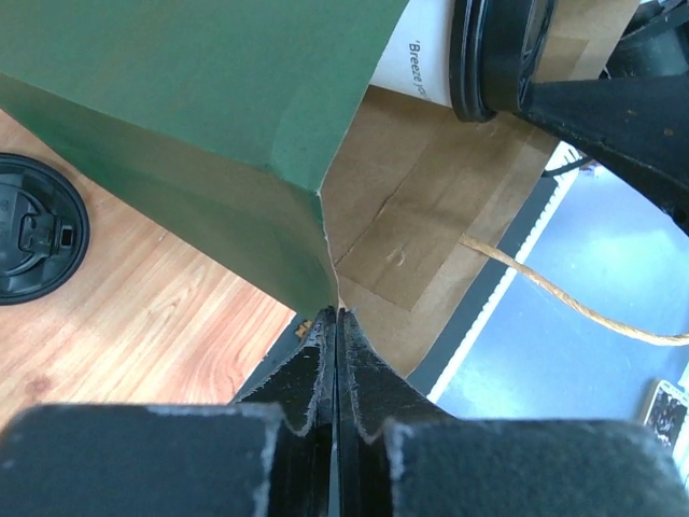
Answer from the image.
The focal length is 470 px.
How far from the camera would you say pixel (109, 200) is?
319 mm, roughly.
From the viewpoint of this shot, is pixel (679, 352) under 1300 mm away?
yes
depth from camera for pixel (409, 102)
238 mm.
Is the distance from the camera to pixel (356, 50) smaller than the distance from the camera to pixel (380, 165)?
yes
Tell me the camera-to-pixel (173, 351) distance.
Roughly 339 mm from the viewpoint.
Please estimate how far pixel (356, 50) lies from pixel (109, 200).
Around 259 mm, point to point.
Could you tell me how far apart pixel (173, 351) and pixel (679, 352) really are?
About 625 mm apart.
